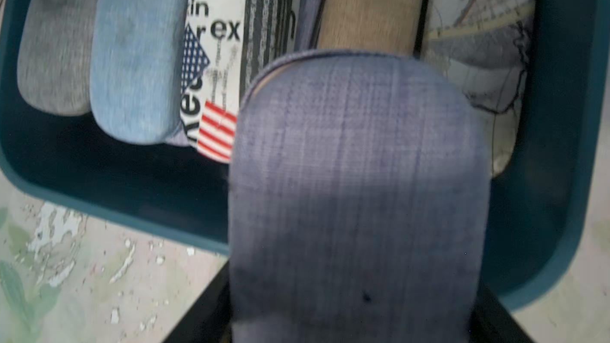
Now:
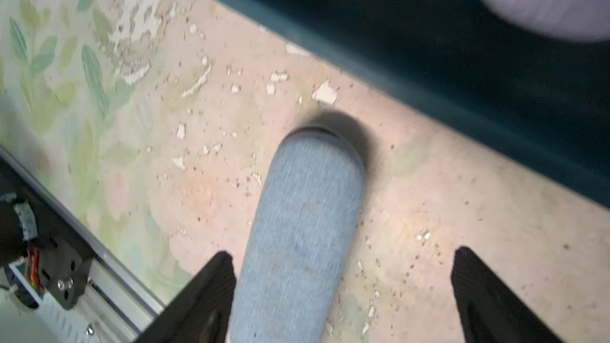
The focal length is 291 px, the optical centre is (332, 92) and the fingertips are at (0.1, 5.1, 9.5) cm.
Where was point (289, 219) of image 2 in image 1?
out of view
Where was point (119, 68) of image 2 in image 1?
[41, 274]
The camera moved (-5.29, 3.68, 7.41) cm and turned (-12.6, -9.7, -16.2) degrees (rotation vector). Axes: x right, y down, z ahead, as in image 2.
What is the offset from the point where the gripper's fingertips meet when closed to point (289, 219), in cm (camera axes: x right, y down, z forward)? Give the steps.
In image 1: out of view, so can't triangulate
Estimated depth: about 17.0 cm
Right of the camera: about -2.6 cm
Down from the camera: about 6.9 cm
Offset = (right, down, depth) - fingertips = (-2.6, 6.9, 17.0) - (0.1, 5.1, 9.5) = (-2.7, 1.8, 7.5) cm
Between the fingers? no
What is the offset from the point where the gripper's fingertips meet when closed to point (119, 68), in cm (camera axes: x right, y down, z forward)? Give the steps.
In image 1: (41, 274)
Lens distortion: small, but non-square pixels can throw off triangulation
Estimated depth: about 25.8 cm
Right of the camera: about -19.0 cm
Down from the camera: about -2.0 cm
Offset = (right, down, depth) - fingertips = (-19.0, -2.0, 25.8) - (0.1, 5.1, 9.5) = (-19.1, -7.1, 16.3) cm
Between the fingers? no
